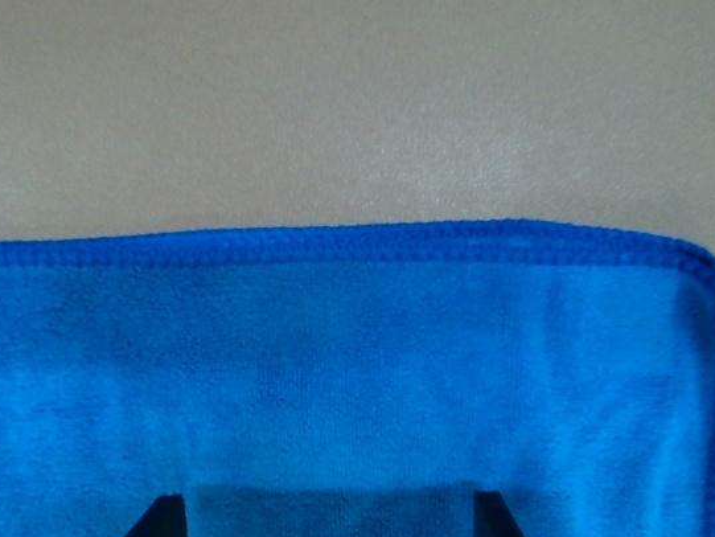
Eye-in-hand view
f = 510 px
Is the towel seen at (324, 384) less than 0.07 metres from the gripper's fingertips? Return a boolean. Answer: true
